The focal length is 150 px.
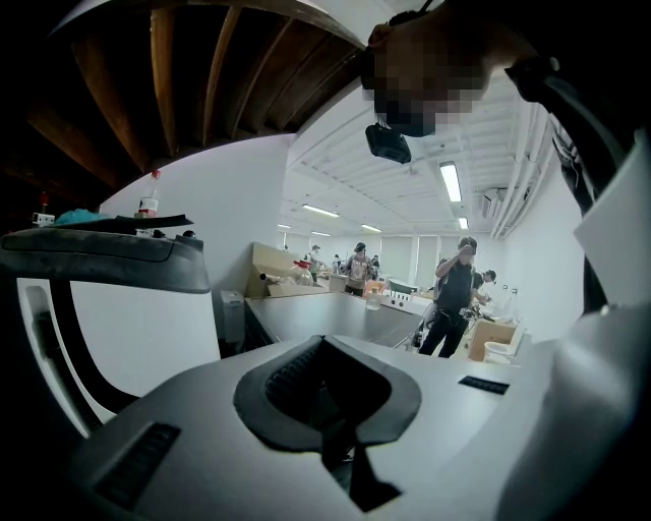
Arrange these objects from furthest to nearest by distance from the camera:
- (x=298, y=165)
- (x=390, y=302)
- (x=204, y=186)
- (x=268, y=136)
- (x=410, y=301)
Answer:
(x=390, y=302) > (x=410, y=301) > (x=298, y=165) > (x=268, y=136) > (x=204, y=186)

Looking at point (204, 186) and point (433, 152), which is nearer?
point (204, 186)

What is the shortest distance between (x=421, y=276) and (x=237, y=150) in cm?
543.0

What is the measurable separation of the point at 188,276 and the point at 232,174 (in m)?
1.453

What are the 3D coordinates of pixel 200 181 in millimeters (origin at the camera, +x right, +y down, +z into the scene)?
(-1081, -706, 1057)

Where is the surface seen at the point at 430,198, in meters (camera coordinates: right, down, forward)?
(2.360, -1.352, 2.794)

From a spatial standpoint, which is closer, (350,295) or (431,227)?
(350,295)

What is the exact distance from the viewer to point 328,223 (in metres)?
4.638

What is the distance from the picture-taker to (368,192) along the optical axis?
332.3cm

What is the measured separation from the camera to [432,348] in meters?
1.356

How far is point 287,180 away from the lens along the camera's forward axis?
2968 millimetres

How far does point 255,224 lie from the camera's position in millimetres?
1494

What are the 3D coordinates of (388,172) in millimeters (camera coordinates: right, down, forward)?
(1131, -1527, 2305)

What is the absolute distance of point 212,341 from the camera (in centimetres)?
28.3

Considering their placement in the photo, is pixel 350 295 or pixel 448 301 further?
pixel 448 301

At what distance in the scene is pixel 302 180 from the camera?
2.926 meters

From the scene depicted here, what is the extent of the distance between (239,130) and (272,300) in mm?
1625

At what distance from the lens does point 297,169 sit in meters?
2.342

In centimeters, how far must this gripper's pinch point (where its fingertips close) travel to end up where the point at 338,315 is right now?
47.7

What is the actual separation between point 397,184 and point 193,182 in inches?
126.53

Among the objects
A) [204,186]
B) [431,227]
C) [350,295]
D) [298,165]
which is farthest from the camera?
[431,227]

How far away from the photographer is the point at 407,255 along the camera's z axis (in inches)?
179.42

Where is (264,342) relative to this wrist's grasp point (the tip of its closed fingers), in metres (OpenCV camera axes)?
(-0.172, 0.180, 0.280)

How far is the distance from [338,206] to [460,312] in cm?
371.4

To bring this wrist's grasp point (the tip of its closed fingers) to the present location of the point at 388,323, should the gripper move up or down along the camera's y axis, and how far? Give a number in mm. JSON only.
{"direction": "down", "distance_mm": 174}

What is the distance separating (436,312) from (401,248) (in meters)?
3.680

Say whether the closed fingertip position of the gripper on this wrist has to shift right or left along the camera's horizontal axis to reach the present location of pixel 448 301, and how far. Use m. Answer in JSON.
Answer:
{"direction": "right", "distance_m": 1.298}
